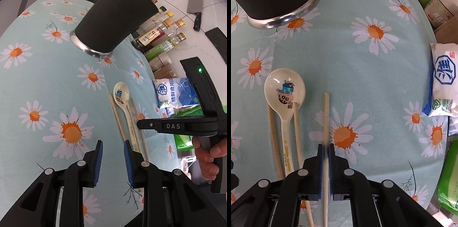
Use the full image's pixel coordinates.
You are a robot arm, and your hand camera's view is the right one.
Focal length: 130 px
<question>In this picture, how far from the camera is the desk at [347, 66]? Use centimeters. Tell me briefly.</question>
<answer>About 11.9 cm from the camera.</answer>
<question>dist the desk at [347, 66] to the single wooden chopstick at [325, 114]? Use centimeters. Tell me briefly.</question>
<answer>approx 5.1 cm</answer>
<question>Out of the single wooden chopstick at [325, 114] and the spot at pixel [344, 163], which is closer in? Answer in a sentence.</question>
<answer>That's the spot at pixel [344, 163].</answer>
<question>So how far away from us is the spot at pixel [403, 64] in this picture? Use centimeters. Tell me briefly.</question>
<answer>Around 12.7 cm.</answer>
<question>What's the depth of the spot at pixel [417, 158] in this frame? Use centimeters. Tell me briefly.</question>
<answer>13.0 cm from the camera.</answer>
<question>What's the distance to the spot at pixel [238, 153] from the camera position? Use centimeters. Tell me briefly.</question>
<answer>Approximately 10.4 cm.</answer>
<question>What's the depth to the spot at pixel [391, 168]? Use centimeters. Answer in a sentence.</question>
<answer>I'd say 12.6 cm.</answer>
